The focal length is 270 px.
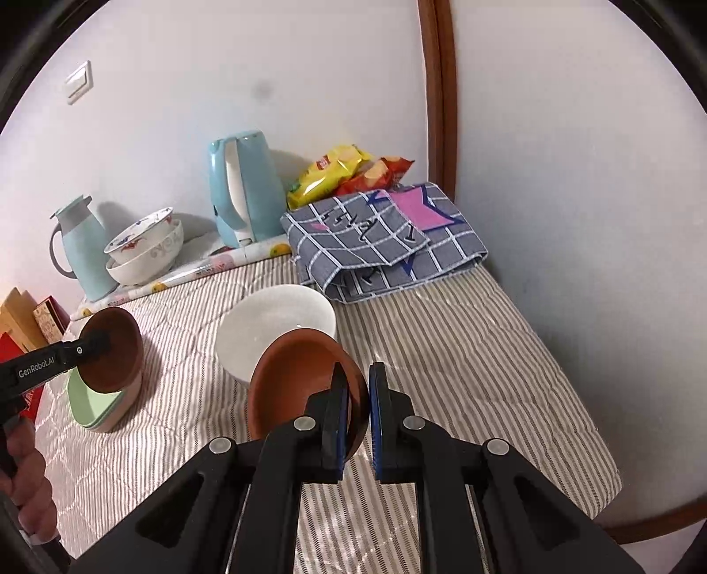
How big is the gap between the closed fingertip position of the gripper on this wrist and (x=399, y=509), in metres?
0.144

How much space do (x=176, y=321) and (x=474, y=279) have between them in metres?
0.449

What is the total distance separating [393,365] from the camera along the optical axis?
0.279m

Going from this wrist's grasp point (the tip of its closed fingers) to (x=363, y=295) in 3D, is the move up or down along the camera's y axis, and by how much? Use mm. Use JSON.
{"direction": "up", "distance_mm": 44}

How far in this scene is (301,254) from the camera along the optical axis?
13.87 inches

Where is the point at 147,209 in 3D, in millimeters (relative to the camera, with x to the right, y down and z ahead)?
(-496, -217, 468)

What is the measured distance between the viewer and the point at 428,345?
29.1 centimetres

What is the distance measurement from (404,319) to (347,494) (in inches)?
8.01

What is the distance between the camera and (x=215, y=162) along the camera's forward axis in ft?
1.039

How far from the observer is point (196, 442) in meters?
0.219

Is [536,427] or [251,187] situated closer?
[536,427]

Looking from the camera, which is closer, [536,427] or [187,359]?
[536,427]

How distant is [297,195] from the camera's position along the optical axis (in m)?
0.471

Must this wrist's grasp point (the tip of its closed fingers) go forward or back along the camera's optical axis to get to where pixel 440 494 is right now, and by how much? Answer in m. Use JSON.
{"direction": "back", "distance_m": 0.081}

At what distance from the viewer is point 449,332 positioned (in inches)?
11.88

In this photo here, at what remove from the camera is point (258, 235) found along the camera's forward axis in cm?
44.1

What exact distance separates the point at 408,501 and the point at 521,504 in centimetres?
18.0

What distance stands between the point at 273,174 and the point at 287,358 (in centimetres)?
40.5

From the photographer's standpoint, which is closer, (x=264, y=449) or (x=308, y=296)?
(x=264, y=449)

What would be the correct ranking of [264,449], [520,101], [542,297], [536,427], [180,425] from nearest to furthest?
[264,449]
[536,427]
[180,425]
[520,101]
[542,297]

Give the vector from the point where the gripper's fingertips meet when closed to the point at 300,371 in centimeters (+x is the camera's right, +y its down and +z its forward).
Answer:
(-3.2, 0.0, 0.7)

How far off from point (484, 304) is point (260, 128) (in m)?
0.530

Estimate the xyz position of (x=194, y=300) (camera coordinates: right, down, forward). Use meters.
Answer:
(-0.267, -0.002, 0.382)

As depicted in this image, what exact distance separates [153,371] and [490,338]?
1.428 ft

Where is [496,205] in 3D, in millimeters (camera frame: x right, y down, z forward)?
(268, -188, 462)

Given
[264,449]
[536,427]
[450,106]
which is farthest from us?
[450,106]

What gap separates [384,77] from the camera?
43.5 centimetres
